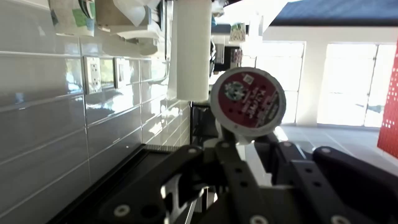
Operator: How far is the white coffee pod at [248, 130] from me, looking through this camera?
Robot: 134 mm
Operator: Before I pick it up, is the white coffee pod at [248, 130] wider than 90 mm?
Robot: no
